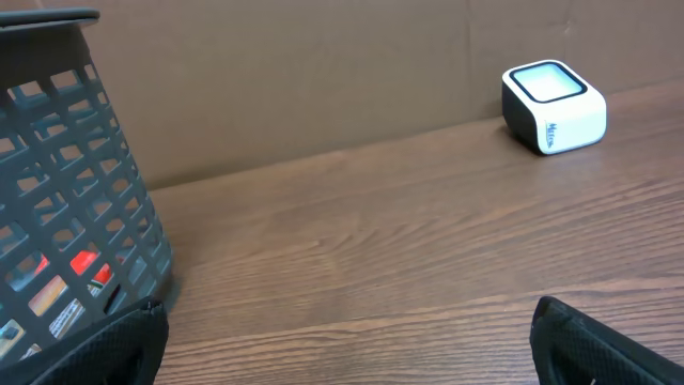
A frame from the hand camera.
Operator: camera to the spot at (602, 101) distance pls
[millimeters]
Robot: Roughly 429 mm.
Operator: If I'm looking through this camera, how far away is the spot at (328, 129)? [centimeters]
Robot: About 63.1 cm.
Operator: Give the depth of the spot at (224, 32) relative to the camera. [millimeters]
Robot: 558 mm.
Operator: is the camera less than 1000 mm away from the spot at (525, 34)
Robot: Yes.
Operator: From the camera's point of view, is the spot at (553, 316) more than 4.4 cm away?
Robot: Yes.
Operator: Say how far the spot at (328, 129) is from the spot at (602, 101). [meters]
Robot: It's about 0.404 m.
